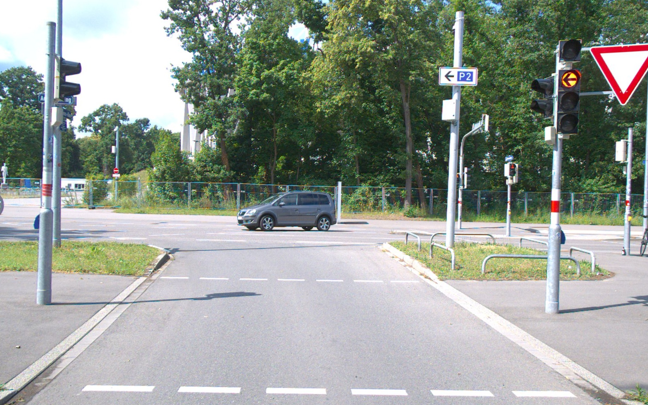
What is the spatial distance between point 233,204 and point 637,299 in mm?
34476

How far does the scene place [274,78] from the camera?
40.5 metres

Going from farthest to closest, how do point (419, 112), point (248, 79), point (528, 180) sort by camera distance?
1. point (419, 112)
2. point (528, 180)
3. point (248, 79)

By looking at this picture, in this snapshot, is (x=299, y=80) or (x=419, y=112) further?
(x=419, y=112)

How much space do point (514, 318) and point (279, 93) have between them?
3524cm

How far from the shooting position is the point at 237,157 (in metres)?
44.9

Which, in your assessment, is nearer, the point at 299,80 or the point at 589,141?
the point at 299,80

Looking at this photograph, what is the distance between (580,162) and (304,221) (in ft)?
112

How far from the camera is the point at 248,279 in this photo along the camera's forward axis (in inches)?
404

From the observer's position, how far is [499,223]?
37.4 meters

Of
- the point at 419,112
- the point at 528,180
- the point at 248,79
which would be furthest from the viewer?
the point at 419,112

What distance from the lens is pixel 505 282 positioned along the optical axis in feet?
33.4

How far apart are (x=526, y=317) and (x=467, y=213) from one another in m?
32.8

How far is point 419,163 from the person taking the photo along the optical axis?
4416 cm

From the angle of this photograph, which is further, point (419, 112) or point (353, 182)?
point (419, 112)

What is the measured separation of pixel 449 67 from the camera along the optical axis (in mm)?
15235

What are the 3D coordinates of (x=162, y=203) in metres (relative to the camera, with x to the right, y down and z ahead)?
(-11.80, 0.11, 41.91)

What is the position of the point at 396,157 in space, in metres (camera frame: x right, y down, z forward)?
(5.44, -3.17, 42.71)

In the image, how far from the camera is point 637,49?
23.8 ft

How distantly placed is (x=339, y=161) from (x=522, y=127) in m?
14.6

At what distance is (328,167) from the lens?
44913 millimetres

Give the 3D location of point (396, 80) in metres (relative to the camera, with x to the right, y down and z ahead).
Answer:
(5.45, -8.71, 42.82)

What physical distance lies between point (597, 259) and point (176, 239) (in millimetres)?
11730
